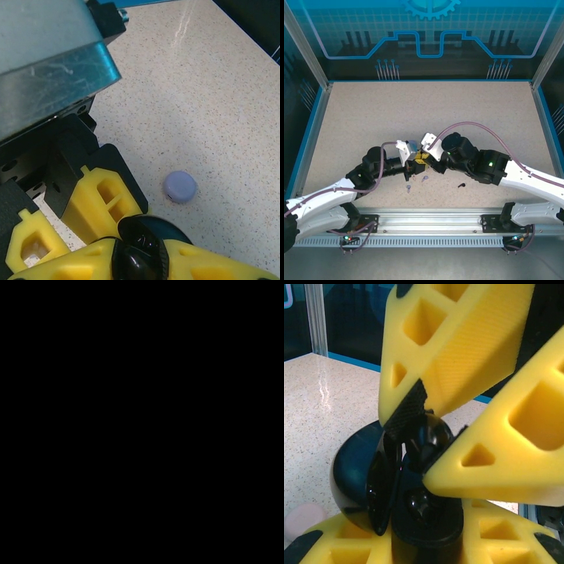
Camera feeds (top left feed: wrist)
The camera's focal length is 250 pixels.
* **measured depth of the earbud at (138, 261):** 8 centimetres.
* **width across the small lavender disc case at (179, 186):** 5 centimetres.
